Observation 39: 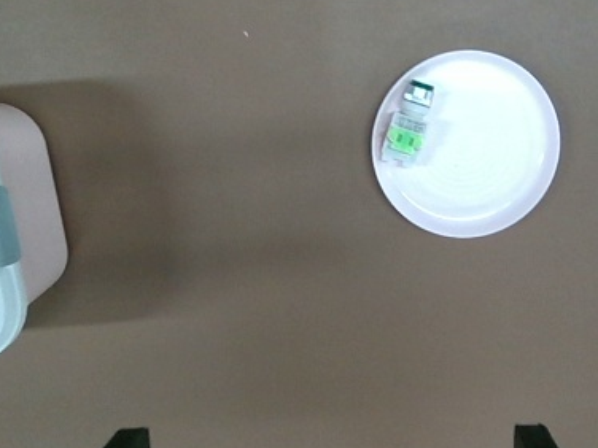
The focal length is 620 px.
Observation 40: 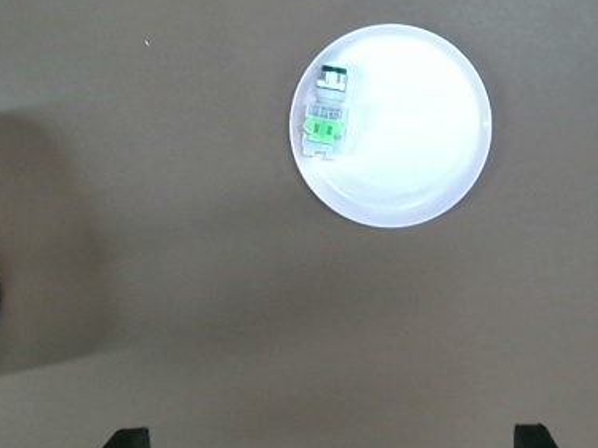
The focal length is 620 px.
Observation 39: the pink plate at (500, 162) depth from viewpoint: 603 mm
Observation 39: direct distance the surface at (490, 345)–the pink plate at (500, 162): 201 mm
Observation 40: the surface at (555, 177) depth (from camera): 558 mm
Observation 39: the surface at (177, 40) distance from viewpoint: 621 mm
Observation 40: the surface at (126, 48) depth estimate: 597 mm
